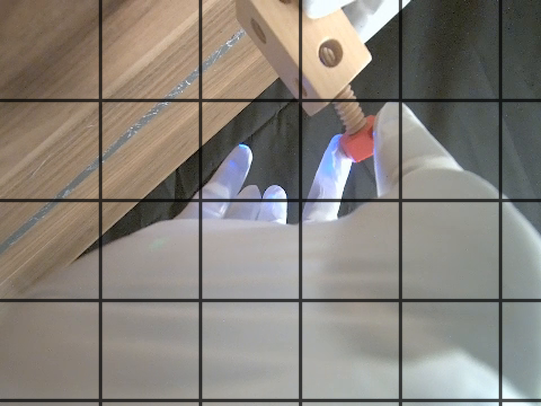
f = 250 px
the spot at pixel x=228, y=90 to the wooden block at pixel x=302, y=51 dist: 33.3 cm
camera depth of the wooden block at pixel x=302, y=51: 11.5 cm
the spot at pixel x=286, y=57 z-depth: 11.8 cm
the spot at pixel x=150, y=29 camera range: 20.7 cm
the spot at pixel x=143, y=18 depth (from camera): 19.5 cm
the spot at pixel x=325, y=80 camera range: 11.7 cm
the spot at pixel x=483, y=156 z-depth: 63.0 cm
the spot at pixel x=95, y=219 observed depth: 44.7 cm
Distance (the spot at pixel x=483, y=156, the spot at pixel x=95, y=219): 88.8 cm
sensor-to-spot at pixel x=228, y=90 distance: 41.9 cm
